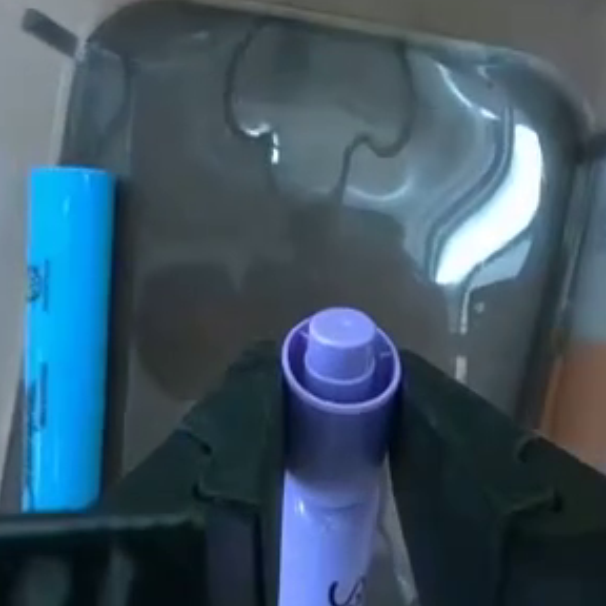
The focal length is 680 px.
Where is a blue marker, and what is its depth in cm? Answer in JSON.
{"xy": [68, 329], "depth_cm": 14.8}
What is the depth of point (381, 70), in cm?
15.8
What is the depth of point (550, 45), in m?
0.15
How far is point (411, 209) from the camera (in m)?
0.16
